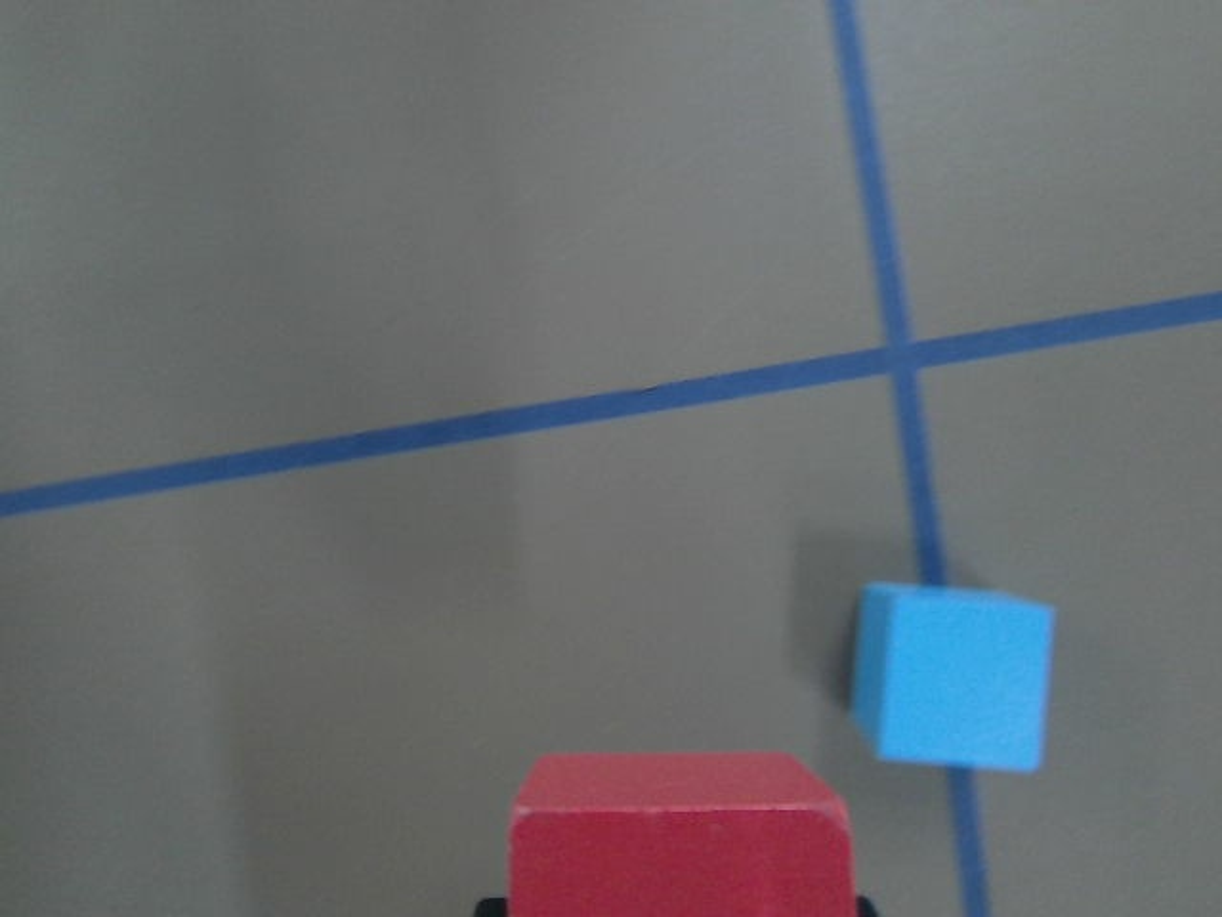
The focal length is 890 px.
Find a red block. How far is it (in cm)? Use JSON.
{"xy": [617, 835], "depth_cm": 13.8}
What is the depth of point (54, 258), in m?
0.334
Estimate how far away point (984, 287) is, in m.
0.312
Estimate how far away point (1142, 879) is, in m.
0.297
